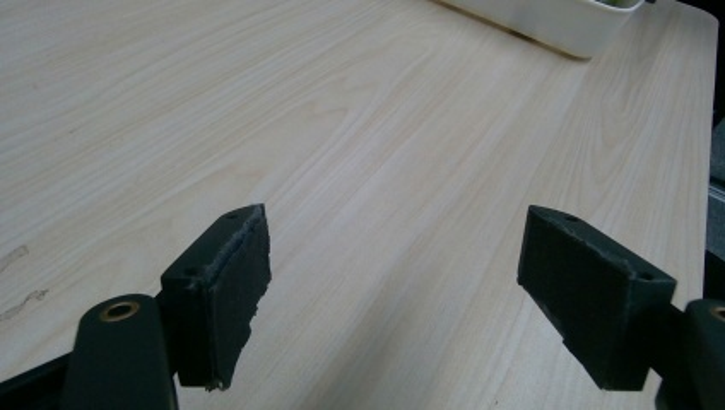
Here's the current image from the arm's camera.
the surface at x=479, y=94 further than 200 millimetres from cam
Yes
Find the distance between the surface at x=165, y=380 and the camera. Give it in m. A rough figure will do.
0.05 metres
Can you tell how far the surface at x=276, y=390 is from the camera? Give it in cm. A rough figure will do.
15 centimetres
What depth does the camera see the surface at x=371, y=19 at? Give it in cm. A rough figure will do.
34 centimetres
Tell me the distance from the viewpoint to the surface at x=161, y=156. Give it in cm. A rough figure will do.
22 centimetres
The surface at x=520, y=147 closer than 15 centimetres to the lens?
No
